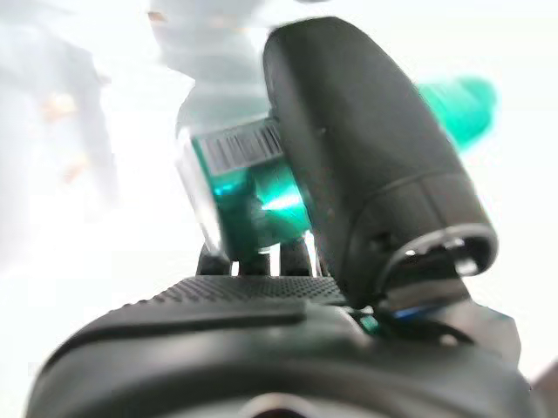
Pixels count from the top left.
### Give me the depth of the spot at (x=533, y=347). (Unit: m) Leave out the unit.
0.203

